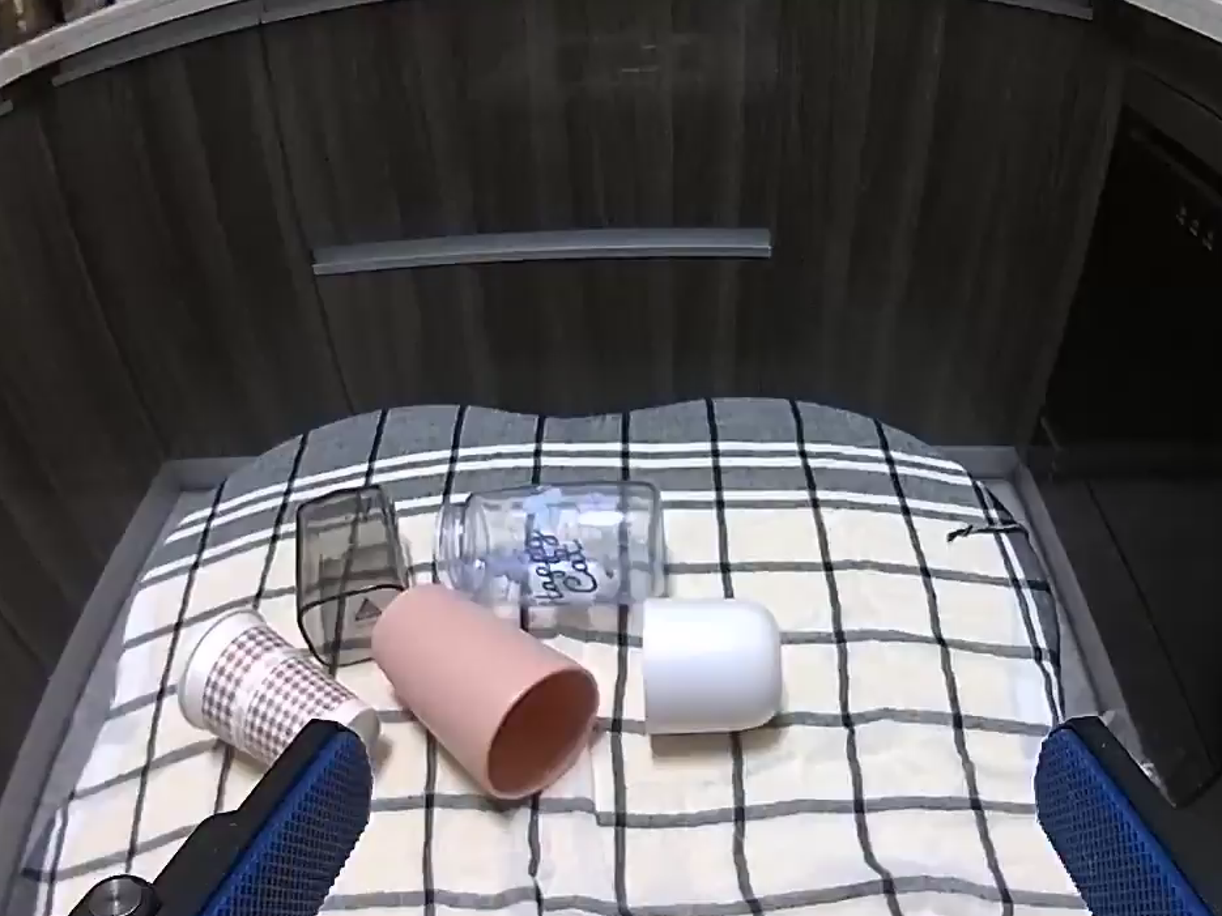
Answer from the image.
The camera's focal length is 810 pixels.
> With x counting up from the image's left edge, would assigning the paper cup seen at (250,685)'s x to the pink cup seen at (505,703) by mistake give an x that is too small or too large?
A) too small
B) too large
A) too small
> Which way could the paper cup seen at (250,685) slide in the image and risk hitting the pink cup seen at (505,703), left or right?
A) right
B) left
A) right
